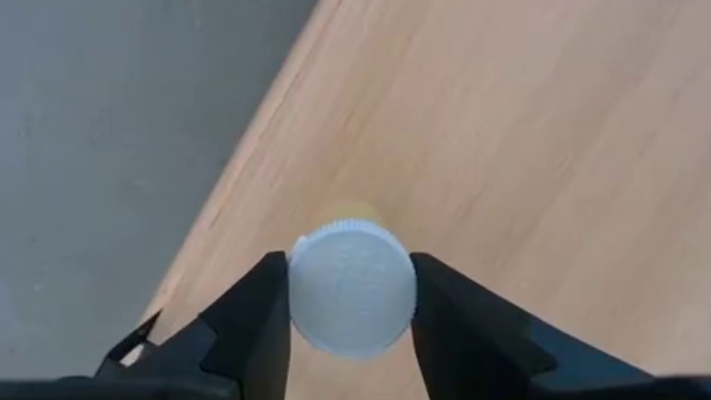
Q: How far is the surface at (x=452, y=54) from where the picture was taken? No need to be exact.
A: 17 centimeters
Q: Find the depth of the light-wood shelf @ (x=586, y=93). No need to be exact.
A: 17 centimeters
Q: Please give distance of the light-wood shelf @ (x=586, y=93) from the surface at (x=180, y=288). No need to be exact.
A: 15 centimeters
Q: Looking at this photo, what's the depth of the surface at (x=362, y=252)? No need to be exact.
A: 10 centimeters
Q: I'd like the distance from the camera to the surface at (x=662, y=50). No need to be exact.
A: 17 centimeters
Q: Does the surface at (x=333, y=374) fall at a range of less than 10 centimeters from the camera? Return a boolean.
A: false
